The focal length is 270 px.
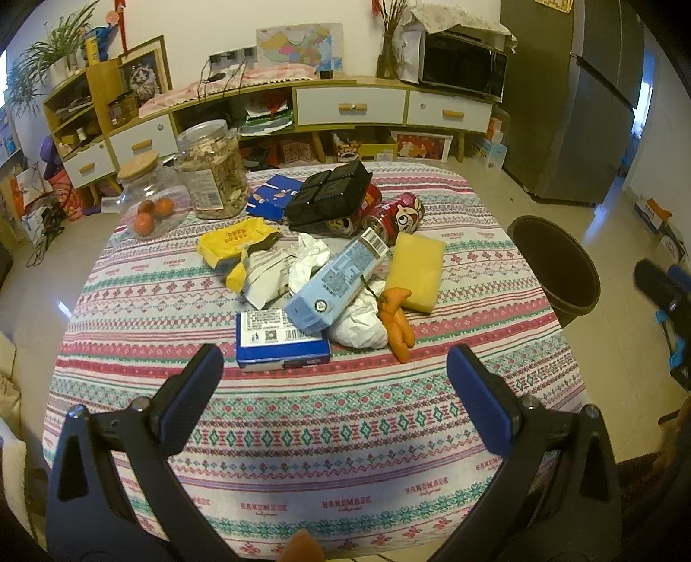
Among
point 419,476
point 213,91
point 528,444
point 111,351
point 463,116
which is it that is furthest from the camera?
point 463,116

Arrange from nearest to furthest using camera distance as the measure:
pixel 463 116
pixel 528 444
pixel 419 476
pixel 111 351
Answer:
pixel 528 444
pixel 419 476
pixel 111 351
pixel 463 116

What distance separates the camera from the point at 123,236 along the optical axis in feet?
1.31

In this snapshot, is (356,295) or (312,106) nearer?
(356,295)

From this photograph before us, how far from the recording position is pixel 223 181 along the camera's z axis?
36.7cm

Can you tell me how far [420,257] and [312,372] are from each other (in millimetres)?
172

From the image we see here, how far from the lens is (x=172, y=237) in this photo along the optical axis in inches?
15.04

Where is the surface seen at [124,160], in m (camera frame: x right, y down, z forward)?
(-1.005, -0.535, 0.893)

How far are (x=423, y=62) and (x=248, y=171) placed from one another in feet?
2.84

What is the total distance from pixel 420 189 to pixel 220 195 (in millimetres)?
346

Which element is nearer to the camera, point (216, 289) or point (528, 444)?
point (528, 444)

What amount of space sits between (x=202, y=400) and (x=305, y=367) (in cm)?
17.5

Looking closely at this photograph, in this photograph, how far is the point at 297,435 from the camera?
20.6 centimetres

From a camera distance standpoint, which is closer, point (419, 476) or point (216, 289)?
point (419, 476)

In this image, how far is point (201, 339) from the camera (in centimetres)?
26.7

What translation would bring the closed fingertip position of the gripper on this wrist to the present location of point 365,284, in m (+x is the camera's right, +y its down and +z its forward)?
(0.030, -0.024, 0.112)

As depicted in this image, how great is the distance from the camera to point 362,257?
0.25 metres

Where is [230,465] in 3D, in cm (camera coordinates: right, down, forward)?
(-9.3, 17.5, 17.9)

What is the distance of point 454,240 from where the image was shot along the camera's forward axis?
36.8 cm

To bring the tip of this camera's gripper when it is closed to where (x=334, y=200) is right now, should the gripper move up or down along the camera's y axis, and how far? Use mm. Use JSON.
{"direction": "up", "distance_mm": 125}

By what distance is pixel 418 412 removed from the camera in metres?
0.22

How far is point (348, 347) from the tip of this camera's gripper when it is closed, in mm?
142

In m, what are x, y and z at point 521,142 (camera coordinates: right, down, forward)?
(0.972, -0.667, 0.988)

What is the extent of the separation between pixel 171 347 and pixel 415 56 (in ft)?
4.02

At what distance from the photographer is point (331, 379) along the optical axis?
24.3cm

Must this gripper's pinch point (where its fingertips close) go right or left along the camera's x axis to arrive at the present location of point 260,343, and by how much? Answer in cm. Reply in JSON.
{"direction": "left", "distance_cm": 6.9}

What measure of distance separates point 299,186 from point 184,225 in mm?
211
